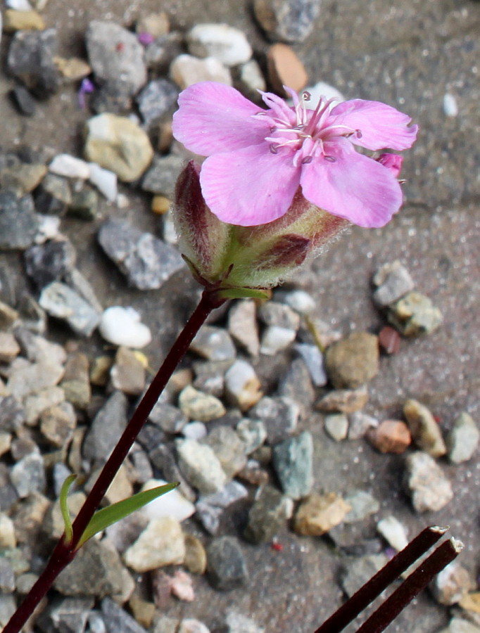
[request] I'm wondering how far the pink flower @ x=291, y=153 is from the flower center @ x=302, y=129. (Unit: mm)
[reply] 3 millimeters
